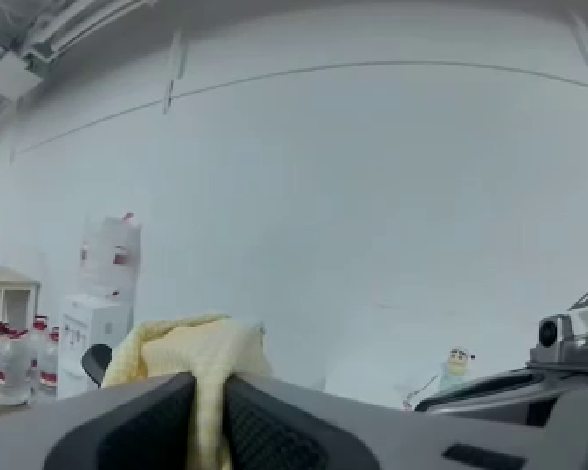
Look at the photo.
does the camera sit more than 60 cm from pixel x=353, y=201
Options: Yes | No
Yes
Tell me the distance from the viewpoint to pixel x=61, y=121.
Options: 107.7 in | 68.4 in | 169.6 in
68.4 in
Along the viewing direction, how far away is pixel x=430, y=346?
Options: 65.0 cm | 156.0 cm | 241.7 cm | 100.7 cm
100.7 cm
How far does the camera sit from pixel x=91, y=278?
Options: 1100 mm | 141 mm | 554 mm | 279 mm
1100 mm
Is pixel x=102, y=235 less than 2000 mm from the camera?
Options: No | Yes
Yes
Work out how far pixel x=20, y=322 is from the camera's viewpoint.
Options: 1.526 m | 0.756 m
1.526 m
